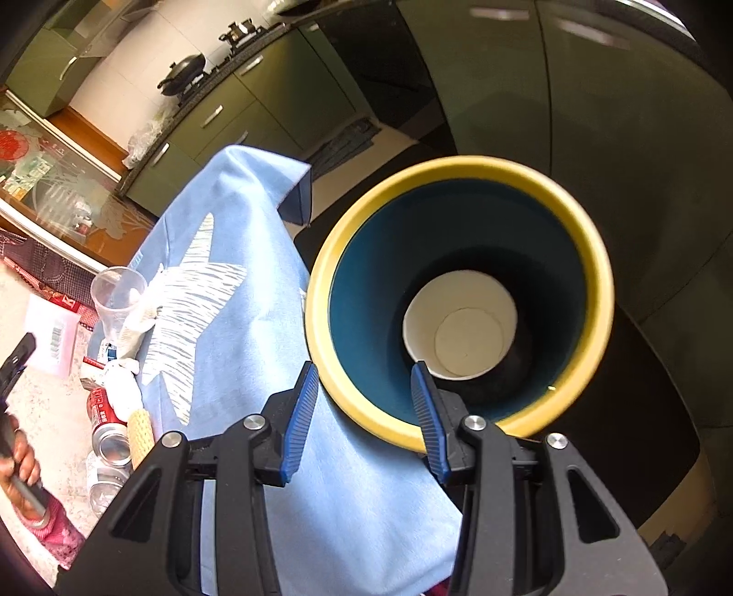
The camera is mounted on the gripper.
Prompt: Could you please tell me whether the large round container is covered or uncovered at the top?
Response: Uncovered at the top

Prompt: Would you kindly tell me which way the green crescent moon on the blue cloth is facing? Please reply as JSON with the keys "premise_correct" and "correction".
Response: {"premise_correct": false, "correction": "The blue cloth has a white star shape on it, not a green crescent moon."}

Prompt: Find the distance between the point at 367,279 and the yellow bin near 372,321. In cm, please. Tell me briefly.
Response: Just about 4.8 centimetres.

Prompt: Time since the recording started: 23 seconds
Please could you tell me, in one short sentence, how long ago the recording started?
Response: The recording started 23 seconds ago.

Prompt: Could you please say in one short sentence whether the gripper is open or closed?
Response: The gripper is open.

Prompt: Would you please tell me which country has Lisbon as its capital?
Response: Portugal

